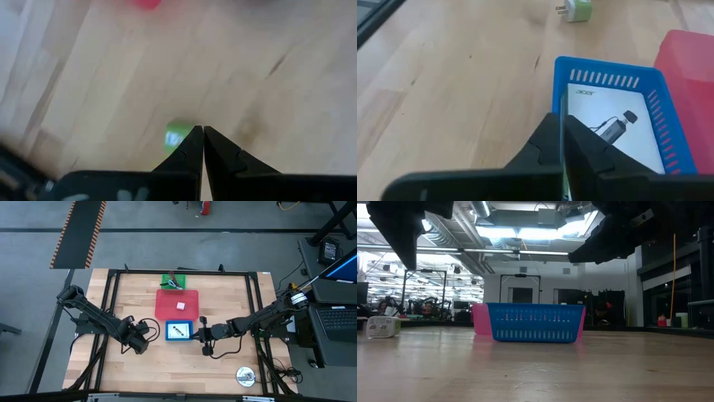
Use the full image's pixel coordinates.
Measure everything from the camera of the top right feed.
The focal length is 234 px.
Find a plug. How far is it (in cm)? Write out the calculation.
Location: (574, 9)
Edge pixels: (555, 8), (591, 8)
Apparent size = 591 - 555 = 36 px
Real size ≈ 5.9 cm
Depth = focal length × real size / apparent size = 234 × 5.9 / 36 = 38.4 cm
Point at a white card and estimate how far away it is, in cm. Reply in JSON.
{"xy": [607, 127], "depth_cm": 21.8}
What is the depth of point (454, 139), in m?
0.230
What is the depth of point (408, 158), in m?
0.213
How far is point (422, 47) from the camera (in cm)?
31.0
